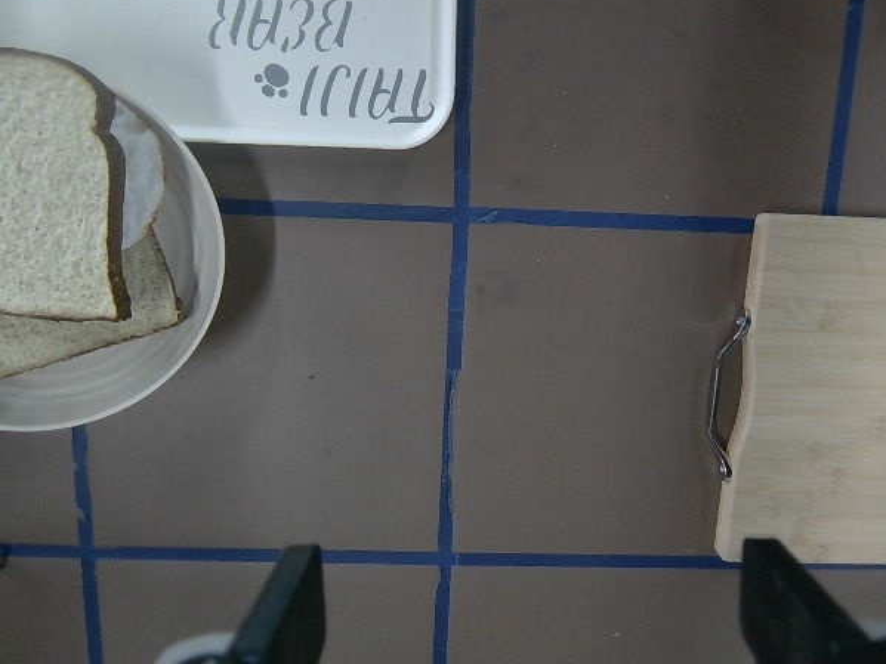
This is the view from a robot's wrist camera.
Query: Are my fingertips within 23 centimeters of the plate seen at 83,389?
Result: no
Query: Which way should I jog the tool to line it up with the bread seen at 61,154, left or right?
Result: left
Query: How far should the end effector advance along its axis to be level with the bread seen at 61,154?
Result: around 17.0 centimeters
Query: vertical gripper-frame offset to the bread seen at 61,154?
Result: 11.6 centimeters up
